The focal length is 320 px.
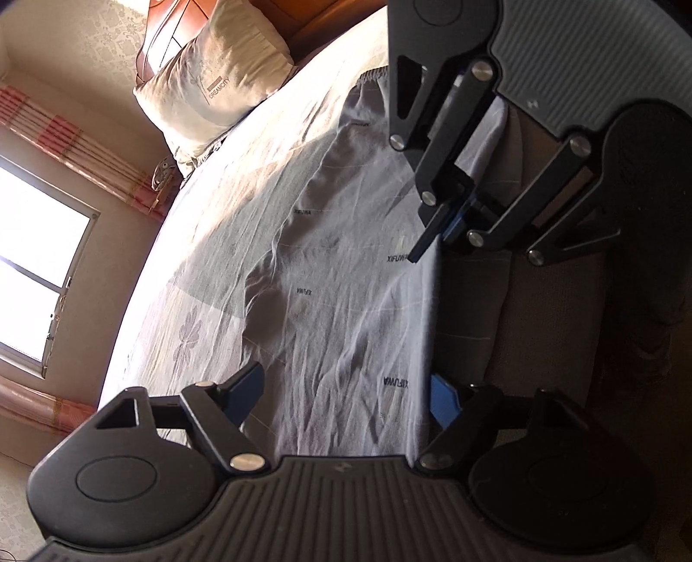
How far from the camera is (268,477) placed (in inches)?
2.17

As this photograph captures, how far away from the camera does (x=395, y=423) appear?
159 mm

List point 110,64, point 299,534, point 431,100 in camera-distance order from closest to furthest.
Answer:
point 299,534
point 431,100
point 110,64

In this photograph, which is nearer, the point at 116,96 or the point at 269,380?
the point at 269,380

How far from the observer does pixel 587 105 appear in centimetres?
6.3

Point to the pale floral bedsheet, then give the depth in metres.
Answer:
[194,311], 0.460 metres

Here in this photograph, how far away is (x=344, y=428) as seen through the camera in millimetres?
180

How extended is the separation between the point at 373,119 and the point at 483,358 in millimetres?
253

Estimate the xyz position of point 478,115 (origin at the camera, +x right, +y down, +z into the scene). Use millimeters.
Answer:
(49, -63, 96)

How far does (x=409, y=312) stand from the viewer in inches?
7.07

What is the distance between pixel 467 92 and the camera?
90mm

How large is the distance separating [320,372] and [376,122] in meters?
0.24

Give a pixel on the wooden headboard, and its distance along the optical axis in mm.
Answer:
(328, 17), 607 mm

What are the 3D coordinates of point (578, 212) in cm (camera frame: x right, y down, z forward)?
(8.1, -2.7, 8.6)

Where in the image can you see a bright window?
(34, 259)

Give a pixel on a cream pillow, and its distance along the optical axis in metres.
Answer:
(216, 82), 0.722 metres

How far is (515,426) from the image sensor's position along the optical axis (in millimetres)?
90

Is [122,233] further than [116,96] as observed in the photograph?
Yes

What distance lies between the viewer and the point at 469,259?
168mm

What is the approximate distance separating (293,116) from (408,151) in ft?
1.61

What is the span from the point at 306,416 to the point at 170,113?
3.662ft
